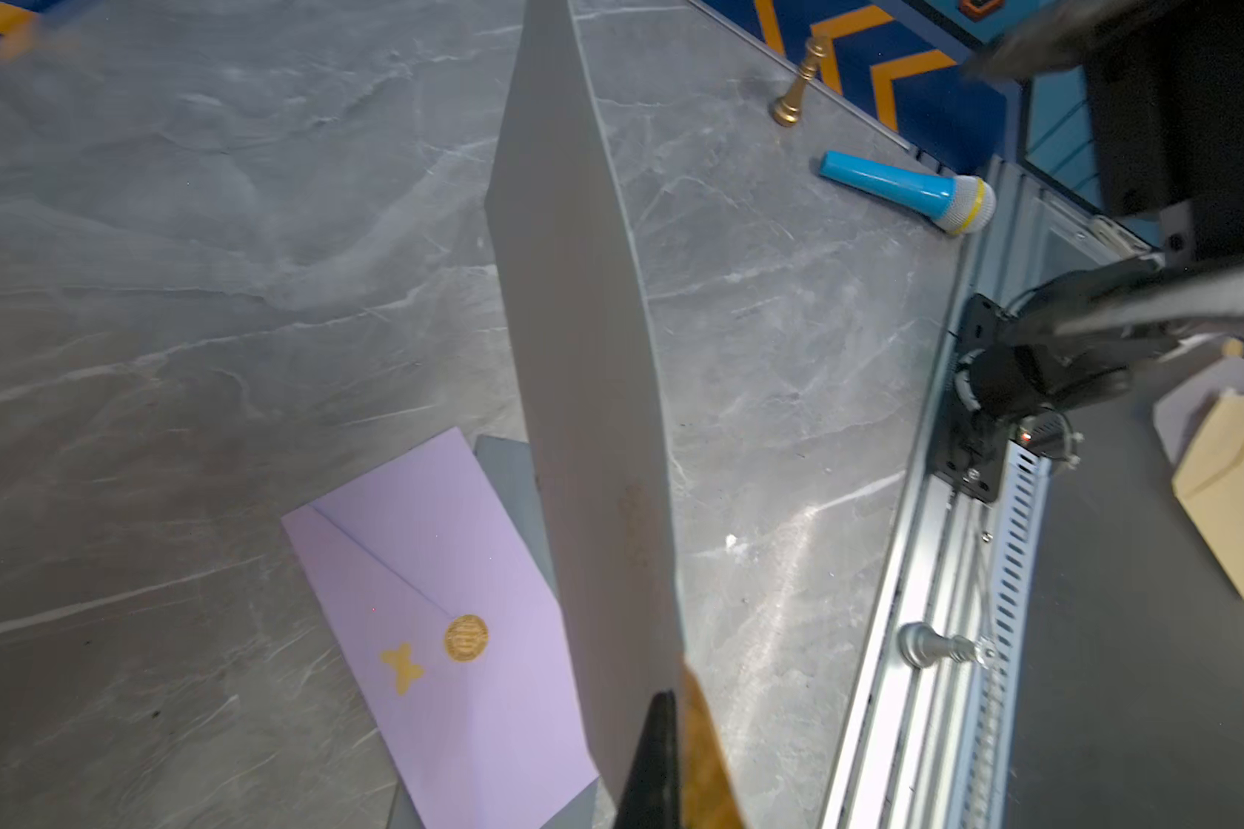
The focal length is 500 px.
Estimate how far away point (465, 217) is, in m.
0.387
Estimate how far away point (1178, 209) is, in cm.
17.0
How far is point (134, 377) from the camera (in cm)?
29.7
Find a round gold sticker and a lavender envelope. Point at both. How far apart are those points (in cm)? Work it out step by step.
Round gold sticker: at (467, 636), depth ~ 29.6 cm
Lavender envelope: at (408, 544), depth ~ 30.5 cm
Offset across the image ~ 6.4 cm
Depth offset = 30.5 - 29.6 = 0.9 cm
Distance = sqrt(offset across the image**2 + depth offset**2) = sqrt(6.4**2 + 0.9**2) = 6.5 cm
